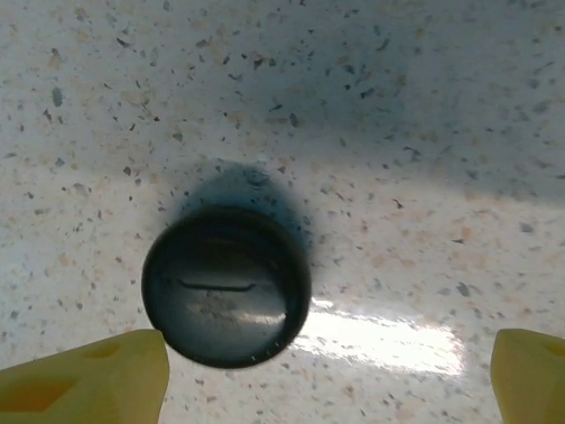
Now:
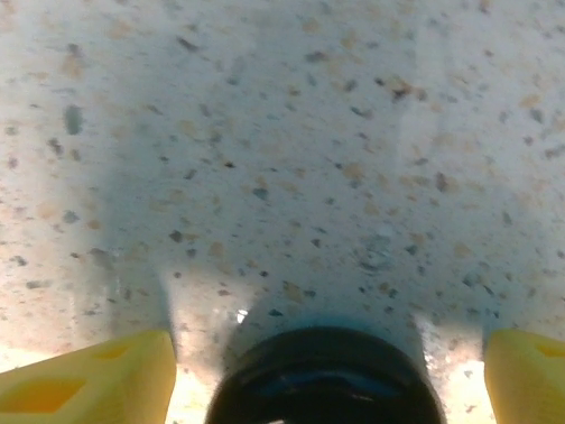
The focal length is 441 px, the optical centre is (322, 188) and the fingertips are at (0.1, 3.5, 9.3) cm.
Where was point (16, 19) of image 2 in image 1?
[19, 36]
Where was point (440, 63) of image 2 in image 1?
[280, 41]
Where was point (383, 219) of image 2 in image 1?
[259, 149]
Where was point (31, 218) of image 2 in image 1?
[35, 165]
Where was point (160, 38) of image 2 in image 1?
[106, 40]
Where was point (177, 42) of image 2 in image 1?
[116, 41]
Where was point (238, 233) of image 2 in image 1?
[166, 166]
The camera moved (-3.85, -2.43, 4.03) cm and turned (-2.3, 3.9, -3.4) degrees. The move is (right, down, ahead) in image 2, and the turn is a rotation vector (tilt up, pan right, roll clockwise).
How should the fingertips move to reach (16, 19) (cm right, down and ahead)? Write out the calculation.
Match in image 1: (19, 36)
Lens distortion: small
Without the rotation = (19, 36) rotated by (2.3, -3.9, 3.4) degrees = (-22, -12)
Parallax in x = -22 - 16 = -38 px
Pixels from centre = -22 - 322 = -344 px
Depth = (focal length × move right - pixels from centre × move ahead) / parallax = (441 × (-3.85) - (-344) × 4.03) / (-38) = (-1697.85 - (-1386.32)) / (-38) = -311.53 / (-38) = 8.2 cm
Right of the camera ≈ -5.8 cm
Down from the camera ≈ -3.2 cm
From the fingertips = (right, down, depth) - fingertips = (-5.8, -3.2, 8.2) - (0.1, 3.5, 9.3) = (-5.9, -6.7, -1.1) cm
Between the fingers? no
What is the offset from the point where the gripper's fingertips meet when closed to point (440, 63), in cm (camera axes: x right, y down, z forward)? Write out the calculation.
Match in image 1: (280, 41)
Lens distortion: small
Without the rotation = (280, 41) rotated by (2.3, -3.9, 3.4) degrees = (258, 17)
Parallax in x = 258 - 440 = -182 px
Pixels from centre = 258 - 322 = -64 px
Depth = (focal length × move right - pixels from centre × move ahead) / parallax = (441 × (-3.85) - (-64) × 4.03) / (-182) = (-1697.85 - (-257.92)) / (-182) = -1439.93 / (-182) = 7.9 cm
Right of the camera = (x - centre x) × depth / focal length = (440 - 322) × 7.9 / 441 = 2.1 cm
Down from the camera = (y - centre y) × depth / focal length = (63 - 188) × 7.9 / 441 = -2.2 cm
From the fingertips = (right, down, depth) - fingertips = (2.1, -2.2, 7.9) - (0.1, 3.5, 9.3) = (2.0, -5.7, -1.4) cm
Between the fingers? no
